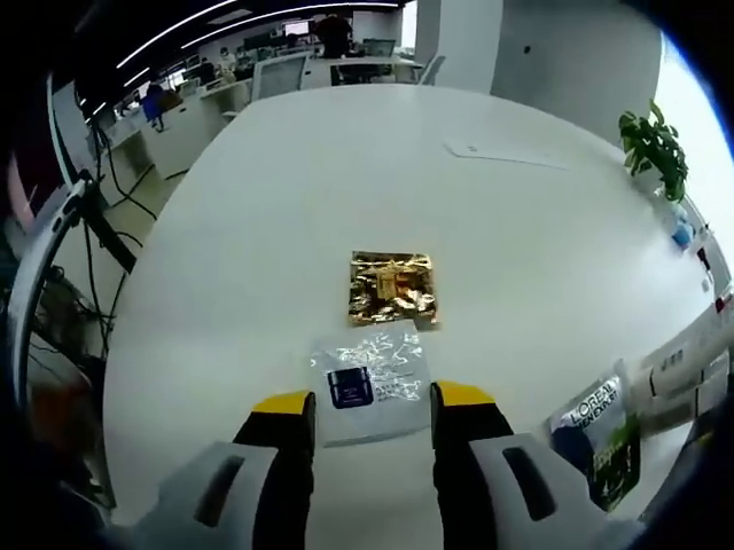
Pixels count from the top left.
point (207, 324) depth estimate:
15.8 centimetres
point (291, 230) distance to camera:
21.4 centimetres
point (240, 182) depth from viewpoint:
27.3 centimetres
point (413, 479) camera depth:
10.1 centimetres
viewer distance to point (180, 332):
15.2 centimetres
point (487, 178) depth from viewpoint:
27.3 centimetres
